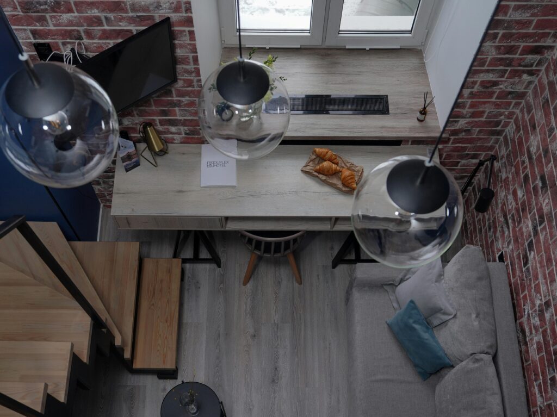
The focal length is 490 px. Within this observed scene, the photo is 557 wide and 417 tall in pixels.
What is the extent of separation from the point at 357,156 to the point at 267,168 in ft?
1.97

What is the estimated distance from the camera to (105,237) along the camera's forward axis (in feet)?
12.7

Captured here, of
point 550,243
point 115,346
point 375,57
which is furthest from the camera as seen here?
point 375,57

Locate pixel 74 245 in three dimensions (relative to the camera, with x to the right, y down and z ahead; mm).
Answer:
(-1356, 246, 3262)

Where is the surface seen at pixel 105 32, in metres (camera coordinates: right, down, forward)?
(-0.90, -0.91, 2.54)

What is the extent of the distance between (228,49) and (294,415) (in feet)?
8.55

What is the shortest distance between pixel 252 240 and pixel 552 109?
1.95 m

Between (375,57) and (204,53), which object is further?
(375,57)

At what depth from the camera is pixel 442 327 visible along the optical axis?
2877mm

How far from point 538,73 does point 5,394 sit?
3054mm

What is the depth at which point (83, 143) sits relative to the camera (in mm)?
1105

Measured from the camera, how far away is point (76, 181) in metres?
1.17

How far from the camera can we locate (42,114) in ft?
3.30

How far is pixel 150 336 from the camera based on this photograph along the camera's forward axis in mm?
3221

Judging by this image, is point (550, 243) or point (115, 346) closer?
point (550, 243)

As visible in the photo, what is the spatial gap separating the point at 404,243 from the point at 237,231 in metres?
2.86

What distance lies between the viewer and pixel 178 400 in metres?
2.98

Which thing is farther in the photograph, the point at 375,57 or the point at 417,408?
the point at 375,57

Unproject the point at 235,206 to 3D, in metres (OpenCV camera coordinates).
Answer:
(-0.27, -0.01, 3.02)

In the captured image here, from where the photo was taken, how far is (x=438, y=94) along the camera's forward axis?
129 inches

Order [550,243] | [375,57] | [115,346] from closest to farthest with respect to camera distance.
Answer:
[550,243] → [115,346] → [375,57]

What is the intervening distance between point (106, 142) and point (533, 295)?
8.02ft

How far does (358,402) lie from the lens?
2.90 m
